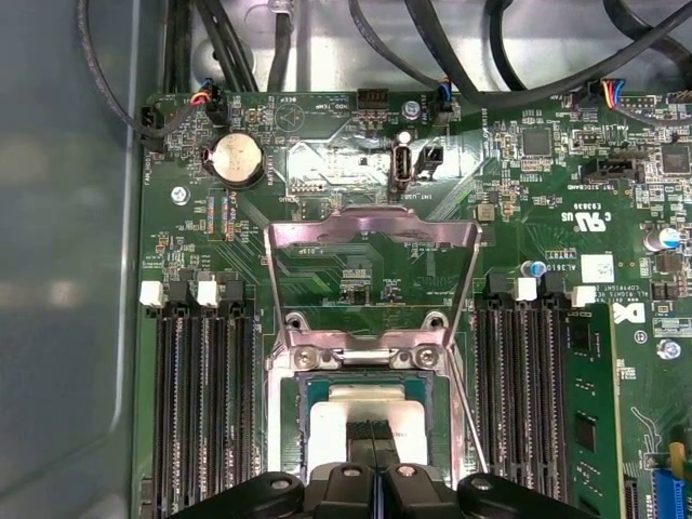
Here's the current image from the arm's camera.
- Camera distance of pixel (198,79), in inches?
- About 7.7 in
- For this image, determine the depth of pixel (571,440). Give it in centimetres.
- About 15.8 cm
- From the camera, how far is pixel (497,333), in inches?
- About 6.5 in
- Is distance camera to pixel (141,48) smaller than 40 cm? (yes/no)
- Yes
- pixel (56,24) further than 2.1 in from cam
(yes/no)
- Yes
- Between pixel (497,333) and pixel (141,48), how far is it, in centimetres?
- About 18.7 cm
